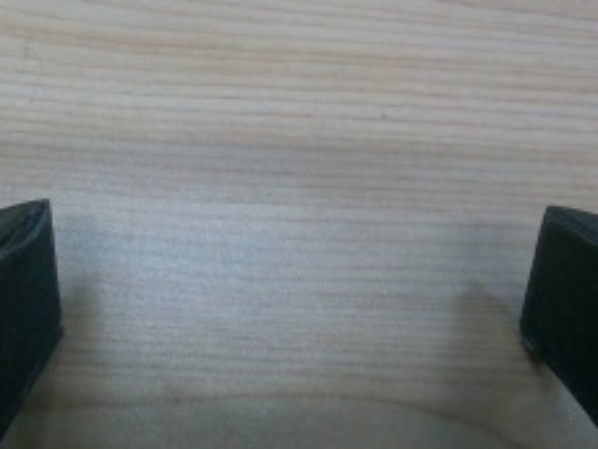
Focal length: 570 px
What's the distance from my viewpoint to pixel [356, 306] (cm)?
That's 10.3 centimetres.

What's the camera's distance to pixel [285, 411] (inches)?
3.7 inches.

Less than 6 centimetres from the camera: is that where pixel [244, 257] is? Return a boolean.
false

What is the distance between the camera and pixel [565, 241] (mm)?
It's roughly 82 millimetres from the lens.

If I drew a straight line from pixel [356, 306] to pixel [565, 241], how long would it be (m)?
Somewhere around 0.036 metres.

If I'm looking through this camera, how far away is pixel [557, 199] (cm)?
Close to 11.7 centimetres.

